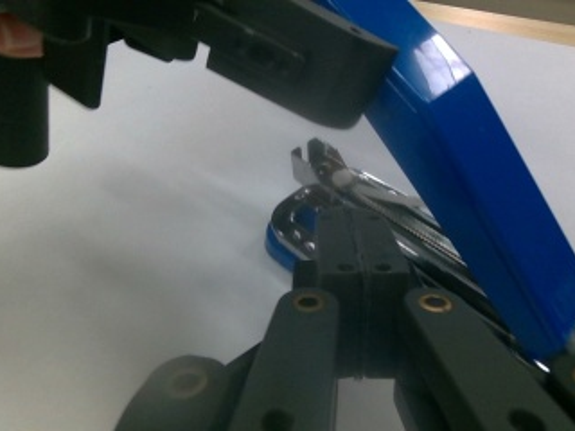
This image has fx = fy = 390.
**Distance from the point at [112, 126] to the point at [450, 119]? (in centimetres)**
25.4 cm

**What depth does the camera see the point at [450, 119] at? (in centimetres)**
8.8 cm

**How far back from the lens is the point at [309, 234]? (in centimetres)**
15.4 cm

**distance camera the point at [92, 340]
(in centimetres)**
15.7 cm

**Say the depth of the point at [419, 69]. (in centimetres)**
9.1 cm

**how far is the point at [309, 234] from the point at [128, 239] in real life
(in centimetres)**
9.5 cm

**In terms of distance to the camera, which is greater: the point at [473, 184] or the point at [128, 239]?**
the point at [128, 239]

